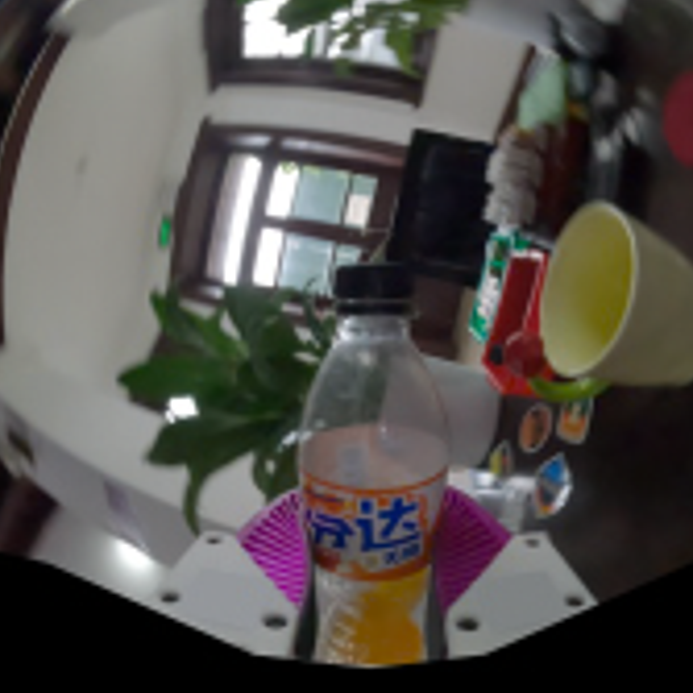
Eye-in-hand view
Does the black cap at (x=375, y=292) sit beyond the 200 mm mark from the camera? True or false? false
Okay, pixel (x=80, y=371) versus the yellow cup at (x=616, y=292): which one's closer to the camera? the yellow cup at (x=616, y=292)
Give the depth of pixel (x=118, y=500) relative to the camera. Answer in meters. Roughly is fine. 1.13 m
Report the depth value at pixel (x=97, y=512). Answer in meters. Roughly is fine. 1.22 m
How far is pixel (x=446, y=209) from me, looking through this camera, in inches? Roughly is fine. 34 in
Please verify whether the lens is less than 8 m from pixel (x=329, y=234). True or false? true
